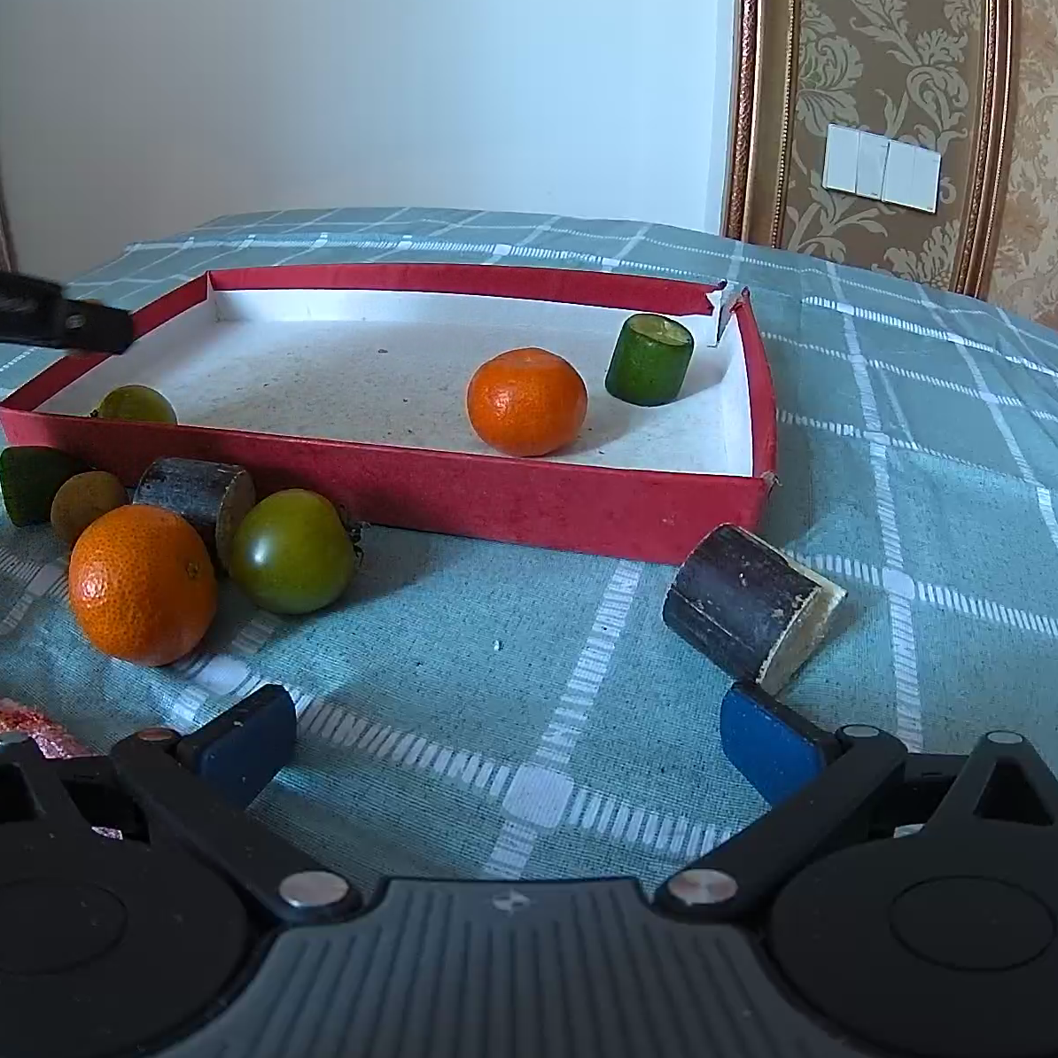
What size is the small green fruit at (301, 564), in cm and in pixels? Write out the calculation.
Physical size ~ 3.4 cm
Opposite edges: (255, 506), (331, 602)
Size in pixels = sqrt((331 - 255)**2 + (602 - 506)**2) = 122 px
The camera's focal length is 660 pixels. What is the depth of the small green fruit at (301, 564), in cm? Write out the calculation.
Distance = focal length * physical size / size in pixels = 660 * 3.4 / 122 = 18.4 cm
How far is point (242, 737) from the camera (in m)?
0.102
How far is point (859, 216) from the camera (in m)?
0.715
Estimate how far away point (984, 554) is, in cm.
20.4
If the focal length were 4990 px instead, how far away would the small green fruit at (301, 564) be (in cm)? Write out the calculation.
Distance = focal length * physical size / size in pixels = 4990 * 3.4 / 122 = 139.1 cm
